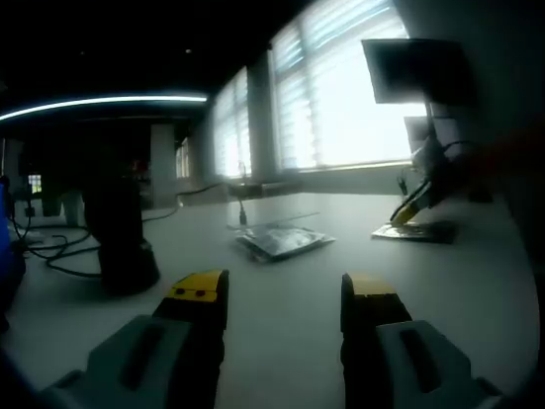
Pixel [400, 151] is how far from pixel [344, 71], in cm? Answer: Somewhere around 84.8 cm.
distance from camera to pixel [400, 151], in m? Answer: Maybe 1.223 m.
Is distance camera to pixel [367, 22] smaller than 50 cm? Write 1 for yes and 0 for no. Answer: 0
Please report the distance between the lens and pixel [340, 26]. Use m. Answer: 1.316 m.
